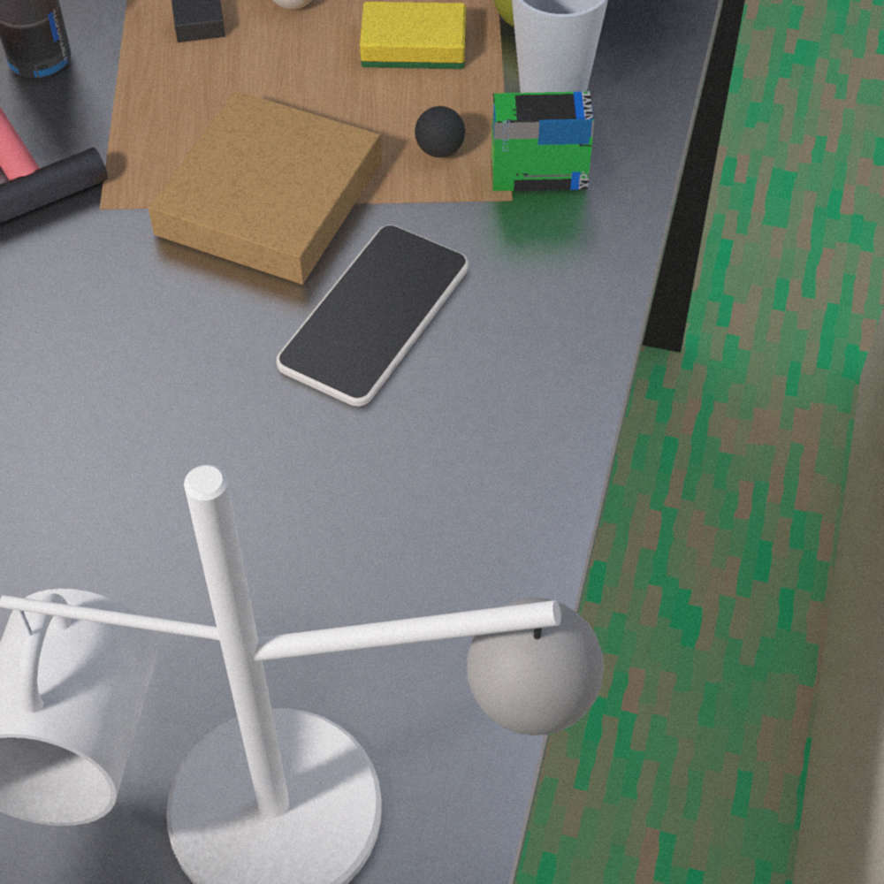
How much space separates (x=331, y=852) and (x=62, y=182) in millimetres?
578

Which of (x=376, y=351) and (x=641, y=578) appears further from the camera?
(x=641, y=578)

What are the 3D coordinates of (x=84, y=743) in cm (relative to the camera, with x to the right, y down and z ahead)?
(-18.2, 15.3, 83.6)

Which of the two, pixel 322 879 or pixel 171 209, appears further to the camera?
pixel 171 209

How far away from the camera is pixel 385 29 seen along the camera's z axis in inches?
53.20

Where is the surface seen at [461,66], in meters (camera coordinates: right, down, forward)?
(0.016, -0.309, 1.357)

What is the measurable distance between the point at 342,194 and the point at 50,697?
1.711ft

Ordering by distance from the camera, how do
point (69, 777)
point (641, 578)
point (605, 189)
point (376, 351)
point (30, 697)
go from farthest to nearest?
1. point (641, 578)
2. point (605, 189)
3. point (376, 351)
4. point (69, 777)
5. point (30, 697)

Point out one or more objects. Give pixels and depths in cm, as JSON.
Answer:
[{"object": "mug", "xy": [70, 709], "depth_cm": 84.2}, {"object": "phone", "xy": [372, 315], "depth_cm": 119.6}]

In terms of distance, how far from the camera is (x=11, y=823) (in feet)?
3.205

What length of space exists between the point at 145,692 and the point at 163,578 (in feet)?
0.597

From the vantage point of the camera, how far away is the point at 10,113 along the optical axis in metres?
1.332

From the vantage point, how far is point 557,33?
1250 millimetres

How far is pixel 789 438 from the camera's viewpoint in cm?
226.1

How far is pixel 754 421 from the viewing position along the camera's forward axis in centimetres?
227.8

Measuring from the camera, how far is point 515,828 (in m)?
0.974

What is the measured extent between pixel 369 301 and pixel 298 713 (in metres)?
0.336

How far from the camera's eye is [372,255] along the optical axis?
122.9 cm
